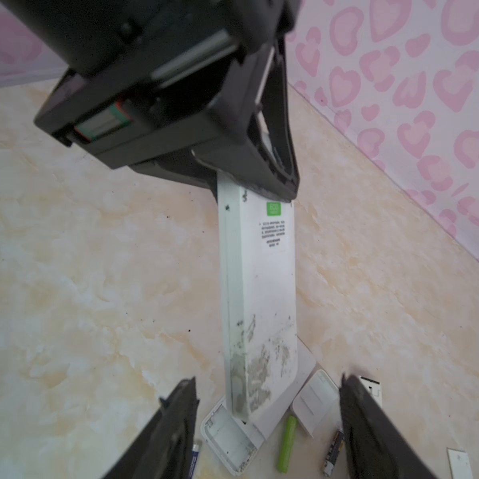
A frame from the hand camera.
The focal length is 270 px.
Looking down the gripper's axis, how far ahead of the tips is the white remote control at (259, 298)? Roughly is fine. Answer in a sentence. The axial distance from the jaws to the white remote control at (259, 298) is 2 in.
